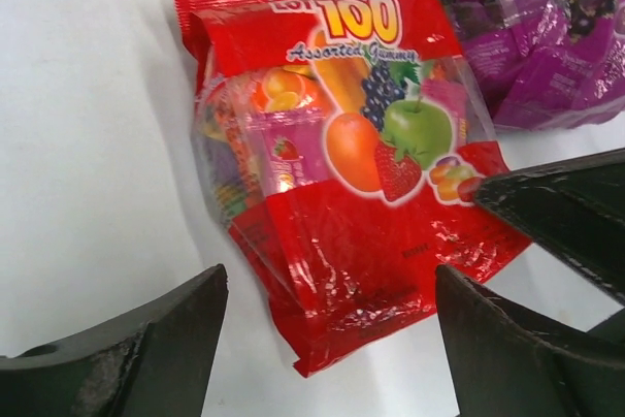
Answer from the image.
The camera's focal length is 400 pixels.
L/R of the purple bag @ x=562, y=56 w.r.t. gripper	right
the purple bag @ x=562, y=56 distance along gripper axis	13.2cm
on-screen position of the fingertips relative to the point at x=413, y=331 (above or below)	above
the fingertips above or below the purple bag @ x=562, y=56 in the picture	below
